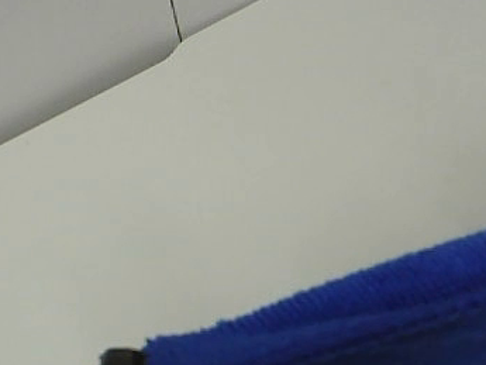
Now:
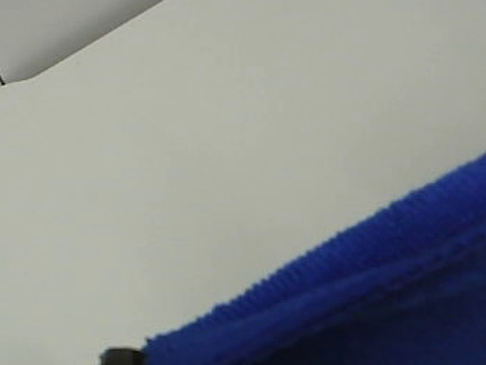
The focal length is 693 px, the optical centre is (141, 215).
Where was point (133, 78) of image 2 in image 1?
[83, 161]
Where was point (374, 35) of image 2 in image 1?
[325, 132]
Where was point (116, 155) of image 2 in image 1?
[61, 241]
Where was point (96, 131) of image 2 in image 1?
[42, 215]
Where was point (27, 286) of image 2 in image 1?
out of view
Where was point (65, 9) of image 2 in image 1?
[17, 88]
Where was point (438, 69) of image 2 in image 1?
[389, 170]
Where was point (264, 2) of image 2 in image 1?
[217, 92]
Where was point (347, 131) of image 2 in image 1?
[298, 229]
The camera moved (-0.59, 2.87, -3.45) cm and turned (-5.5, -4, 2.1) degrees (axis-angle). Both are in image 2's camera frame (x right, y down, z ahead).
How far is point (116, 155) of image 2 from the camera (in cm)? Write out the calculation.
Same point in image 1: (61, 241)
Lens distortion: small
With the camera's turn undone = (61, 241) rotated by (5.5, 4, -2.1) degrees = (109, 176)
Parallax in y = 176 − 155 = 21 px
Pixels from centre = 176 − 215 = -39 px
Depth = (focal length × move down − pixels from centre × move ahead) / parallax = (693 × 2.87 − (-39) × (-3.45)) / 21 = (1988.91 − 134.55) / 21 = 1854.36 / 21 = 88.3 cm
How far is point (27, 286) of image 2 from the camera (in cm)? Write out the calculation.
Same point in image 1: out of view, so can't triangulate
Estimated depth ≈ 80.9 cm
